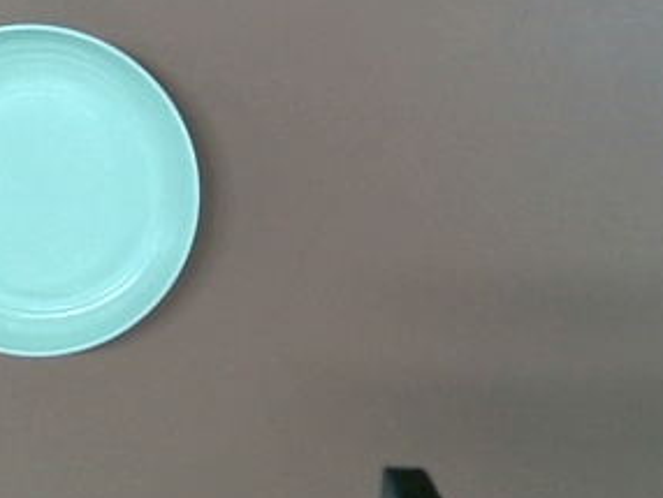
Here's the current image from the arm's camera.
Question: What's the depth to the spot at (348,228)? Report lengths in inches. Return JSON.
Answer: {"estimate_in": 22.2}

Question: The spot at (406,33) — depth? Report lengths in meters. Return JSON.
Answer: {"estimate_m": 0.542}

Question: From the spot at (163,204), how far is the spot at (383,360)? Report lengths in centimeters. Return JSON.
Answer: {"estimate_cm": 17.0}

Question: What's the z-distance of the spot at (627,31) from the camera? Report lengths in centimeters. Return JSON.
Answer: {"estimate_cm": 55.9}

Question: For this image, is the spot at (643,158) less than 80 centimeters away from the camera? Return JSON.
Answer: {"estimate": true}

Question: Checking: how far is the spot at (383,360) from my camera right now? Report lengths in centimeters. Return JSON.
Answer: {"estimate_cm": 58.4}

